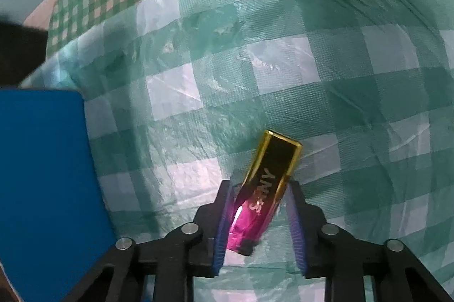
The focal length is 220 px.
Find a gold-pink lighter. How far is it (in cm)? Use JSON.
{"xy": [264, 188], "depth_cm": 11.4}
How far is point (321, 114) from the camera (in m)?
0.116
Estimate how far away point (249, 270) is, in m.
0.132
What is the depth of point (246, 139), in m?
0.122
